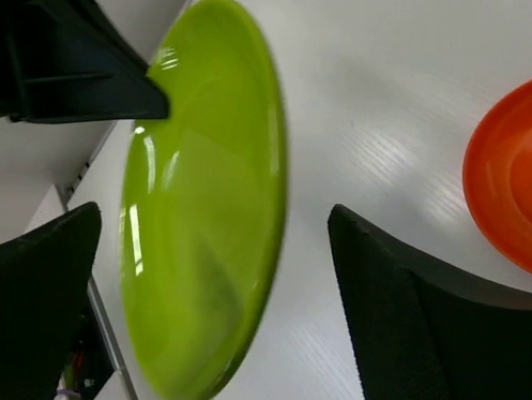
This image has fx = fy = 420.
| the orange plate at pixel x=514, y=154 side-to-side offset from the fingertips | 211 millimetres to the right |
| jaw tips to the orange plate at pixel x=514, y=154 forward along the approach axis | 115 millimetres |
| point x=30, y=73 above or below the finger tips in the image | above |
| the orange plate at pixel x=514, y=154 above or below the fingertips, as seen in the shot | above |
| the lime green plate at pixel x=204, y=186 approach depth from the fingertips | 26 millimetres |
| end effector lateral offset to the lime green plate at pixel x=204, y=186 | 5 millimetres to the left |
